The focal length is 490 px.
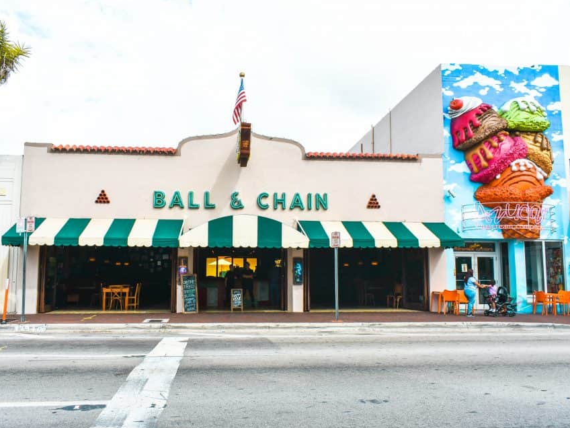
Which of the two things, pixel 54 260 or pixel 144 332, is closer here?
pixel 144 332

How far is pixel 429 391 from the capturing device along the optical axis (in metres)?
6.73

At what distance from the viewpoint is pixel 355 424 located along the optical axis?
5.32 metres

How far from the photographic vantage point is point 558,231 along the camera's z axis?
18.9 meters

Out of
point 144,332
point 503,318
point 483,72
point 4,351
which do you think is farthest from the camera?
point 483,72

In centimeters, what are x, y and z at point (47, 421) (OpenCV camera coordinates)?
(-256, 223, 523)

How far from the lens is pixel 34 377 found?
7.24m

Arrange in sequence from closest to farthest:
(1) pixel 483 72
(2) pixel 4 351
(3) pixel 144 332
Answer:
(2) pixel 4 351, (3) pixel 144 332, (1) pixel 483 72

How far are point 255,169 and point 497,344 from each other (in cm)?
971

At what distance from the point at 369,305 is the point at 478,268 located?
4.55 meters

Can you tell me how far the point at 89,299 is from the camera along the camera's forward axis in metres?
20.3

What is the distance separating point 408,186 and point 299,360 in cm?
1104

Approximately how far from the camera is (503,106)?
743 inches

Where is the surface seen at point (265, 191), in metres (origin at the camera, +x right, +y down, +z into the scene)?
(-0.71, -0.80, 17.56)

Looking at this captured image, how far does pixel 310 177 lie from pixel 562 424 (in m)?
13.1

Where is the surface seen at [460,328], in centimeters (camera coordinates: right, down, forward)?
(502, 329, 1428)

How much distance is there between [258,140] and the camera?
1767 centimetres

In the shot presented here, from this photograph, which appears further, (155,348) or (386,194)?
(386,194)

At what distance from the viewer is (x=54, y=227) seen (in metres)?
15.7

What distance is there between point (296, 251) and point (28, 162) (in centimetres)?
969

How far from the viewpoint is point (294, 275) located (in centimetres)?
1745

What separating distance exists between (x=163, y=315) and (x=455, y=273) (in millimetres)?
10687
